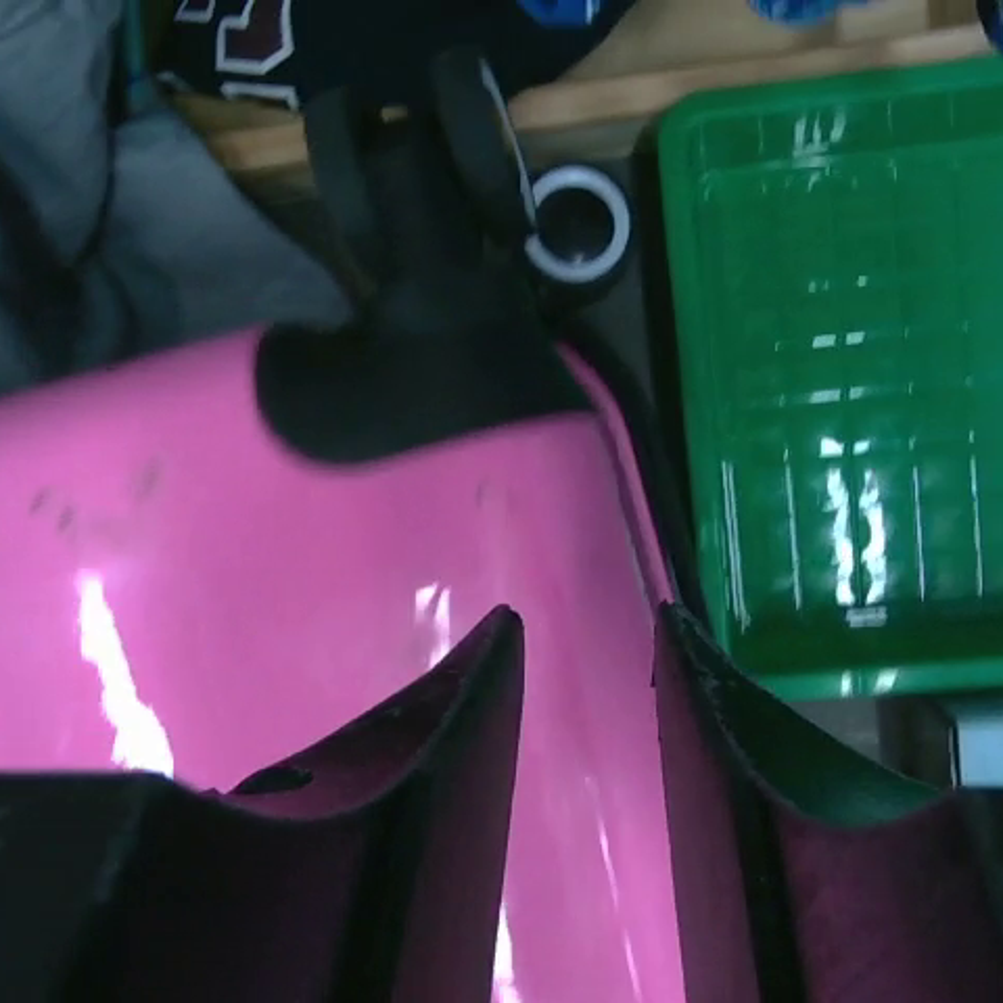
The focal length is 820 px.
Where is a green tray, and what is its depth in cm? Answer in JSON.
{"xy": [922, 354], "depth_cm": 37.7}
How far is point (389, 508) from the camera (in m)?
0.186
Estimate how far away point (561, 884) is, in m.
0.190
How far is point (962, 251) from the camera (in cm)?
37.1
